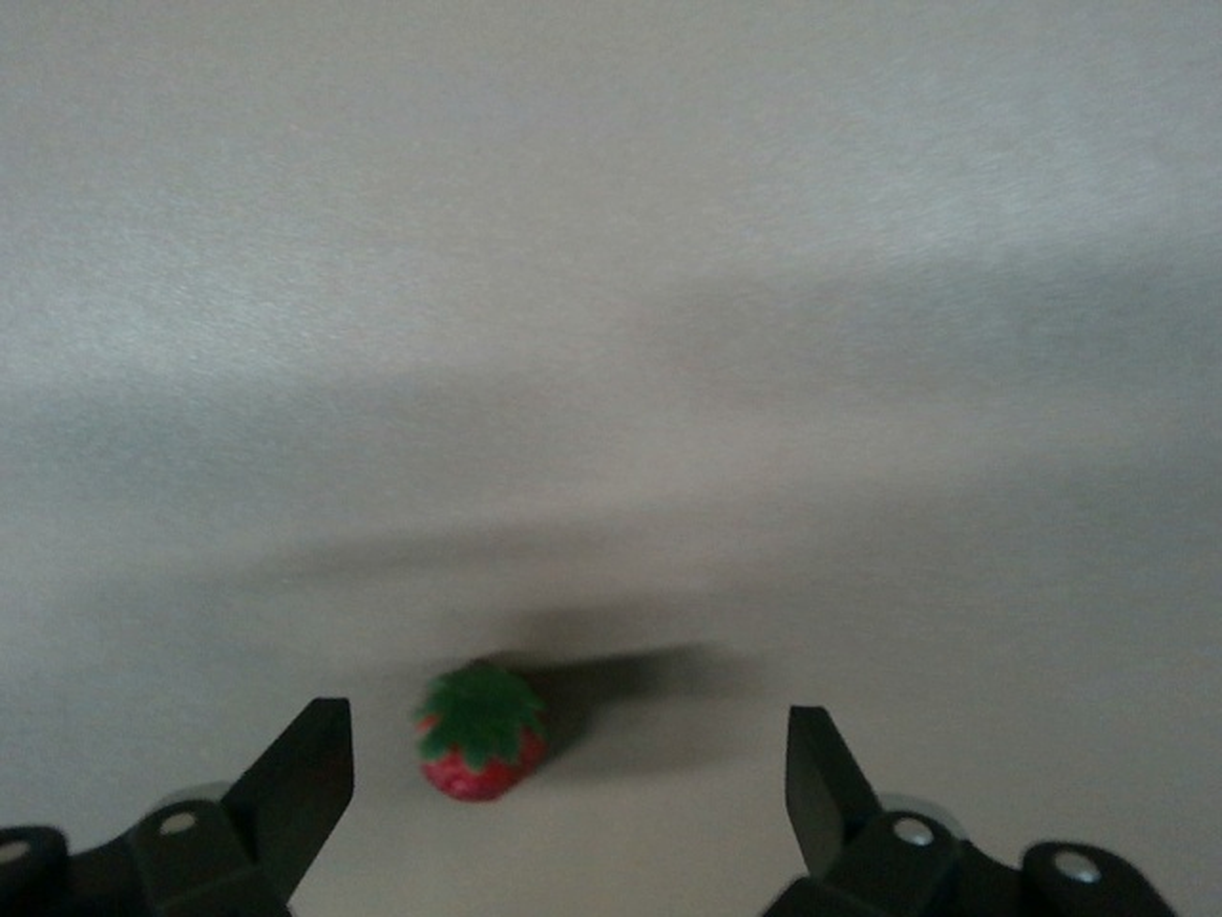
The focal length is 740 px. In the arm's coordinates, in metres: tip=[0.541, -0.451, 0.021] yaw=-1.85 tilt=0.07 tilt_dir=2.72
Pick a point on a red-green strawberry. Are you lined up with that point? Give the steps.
Red-green strawberry: pixel (478, 717)
Spot straight below the gripper: (578, 693)
Gap right in the picture: about -0.022 m
Gap up in the picture: about 0.001 m
Picture right, in the arm's axes = (cos(yaw), sin(yaw)) = (cos(-1.85), sin(-1.85)) = (-0.276, -0.961)
Picture up, in the arm's axes = (-sin(yaw), cos(yaw)) = (0.961, -0.276)
Move = gap right * picture right + gap up * picture up = -0.022 * (-0.276, -0.961) + 0.001 * (0.961, -0.276) = (0.007, 0.021) m
Target = tip + move = (0.541, -0.451) + (0.007, 0.021) = (0.548, -0.430) m
Length of the move = sqrt(0.007^2 + 0.021^2) = 0.022 m
Lined up (within 0.02 m)? 0.022 >= 0.02, so no
